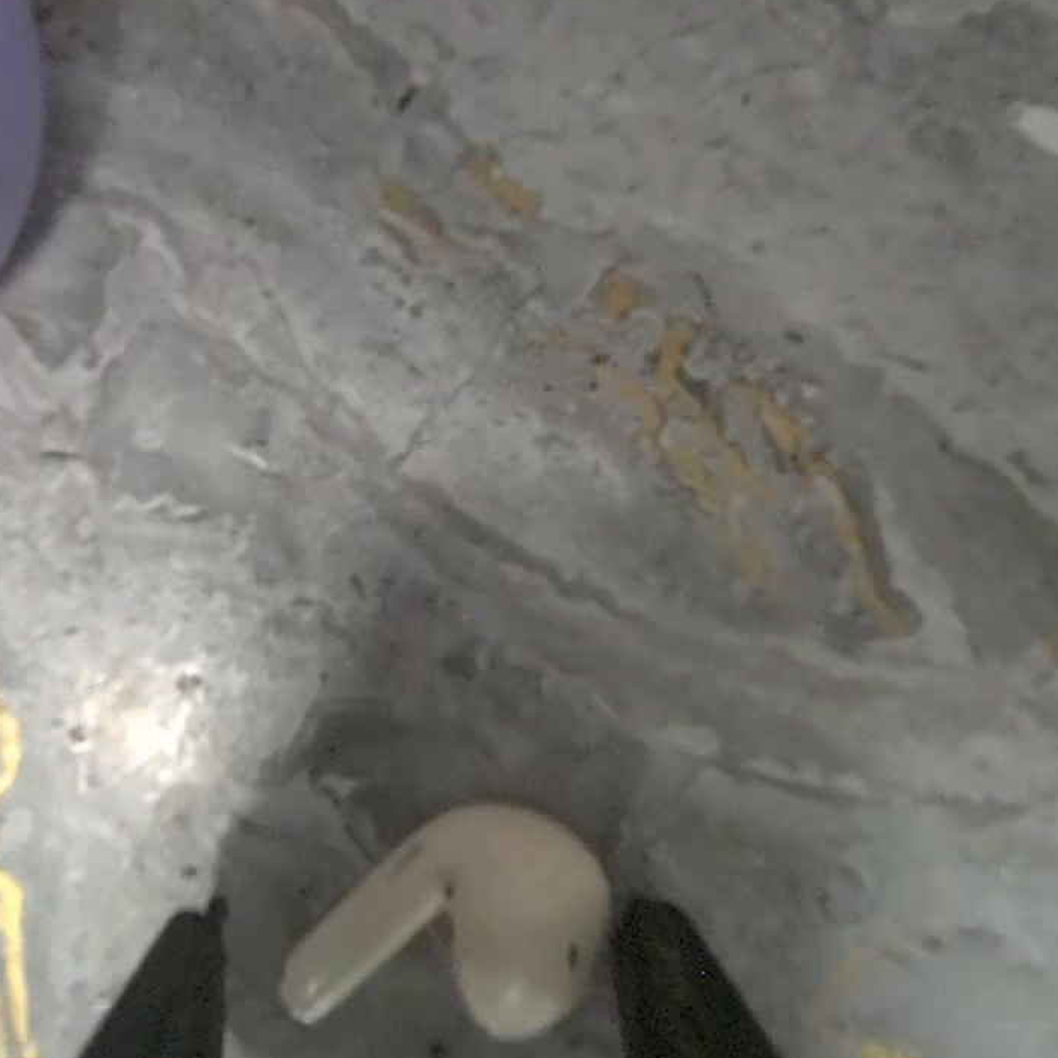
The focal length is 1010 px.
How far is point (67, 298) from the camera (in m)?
0.095
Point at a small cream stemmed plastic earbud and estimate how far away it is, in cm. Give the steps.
Location: (476, 916)
Edge pixels: (336, 906), (610, 932)
Size in pixels = sqrt((610 - 336)**2 + (932 - 906)**2) = 275 px
Physical size ~ 2.6 cm
Depth = focal length * physical size / size in pixels = 1010 * 2.6 / 275 = 9.5 cm
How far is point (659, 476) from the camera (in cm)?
9.4
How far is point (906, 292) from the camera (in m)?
0.091
